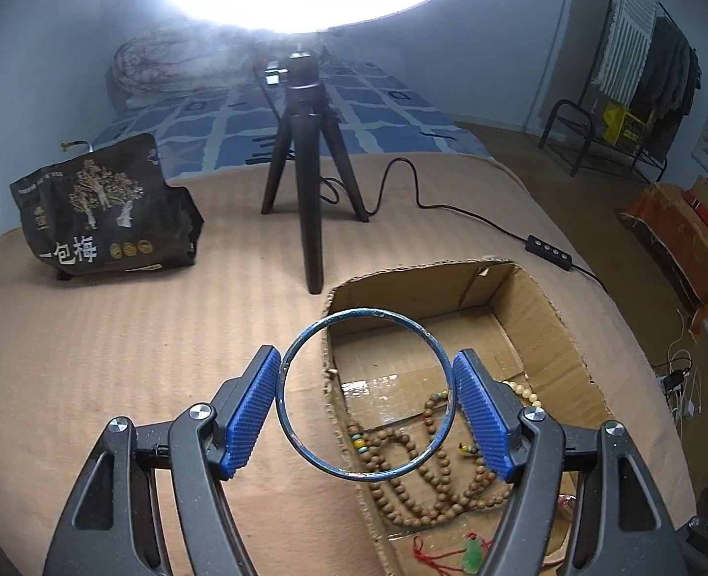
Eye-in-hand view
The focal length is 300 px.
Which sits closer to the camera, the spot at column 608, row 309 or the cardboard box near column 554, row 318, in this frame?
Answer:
That would be the cardboard box near column 554, row 318.
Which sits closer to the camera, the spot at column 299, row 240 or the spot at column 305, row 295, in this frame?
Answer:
That would be the spot at column 305, row 295.
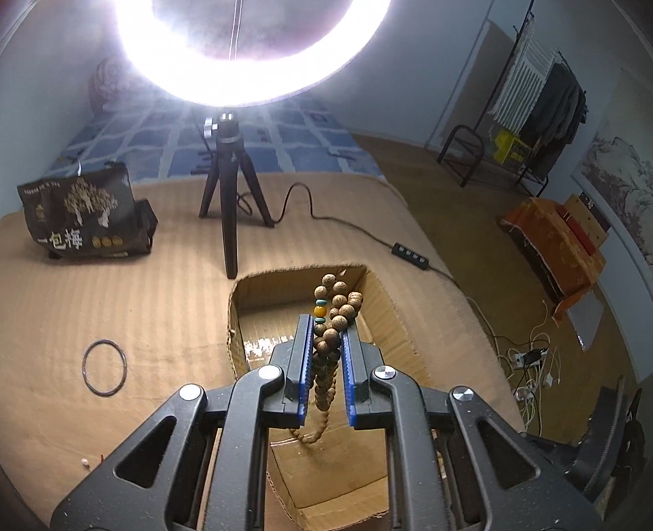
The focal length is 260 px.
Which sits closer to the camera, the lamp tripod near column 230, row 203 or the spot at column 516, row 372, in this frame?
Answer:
That would be the lamp tripod near column 230, row 203.
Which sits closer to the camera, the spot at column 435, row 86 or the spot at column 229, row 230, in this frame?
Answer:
That would be the spot at column 229, row 230.
